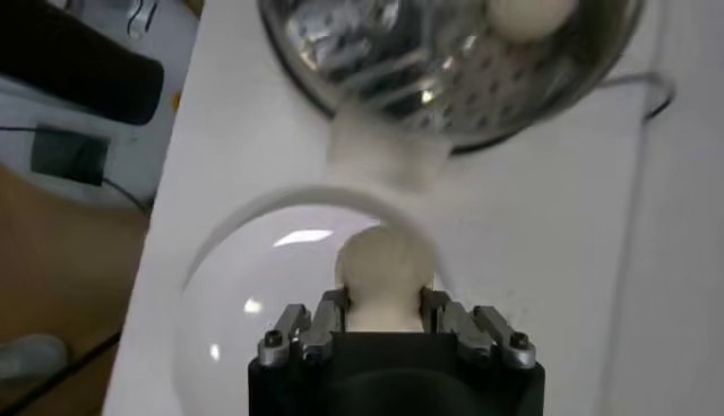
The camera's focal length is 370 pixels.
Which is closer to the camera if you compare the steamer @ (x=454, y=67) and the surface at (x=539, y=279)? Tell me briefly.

The steamer @ (x=454, y=67) is closer to the camera.

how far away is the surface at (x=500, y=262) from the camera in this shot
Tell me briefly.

Close to 51.6 centimeters.

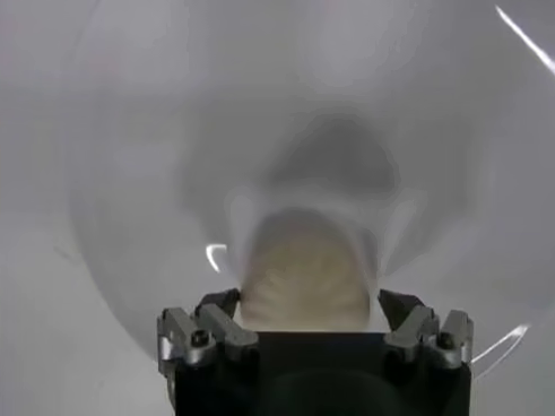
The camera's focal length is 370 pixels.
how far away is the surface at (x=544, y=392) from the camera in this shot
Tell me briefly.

Close to 24.7 centimeters.

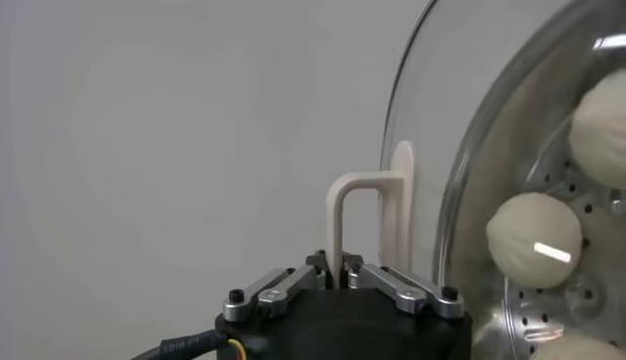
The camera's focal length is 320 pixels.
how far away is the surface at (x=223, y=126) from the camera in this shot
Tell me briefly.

Close to 53.4 centimeters.

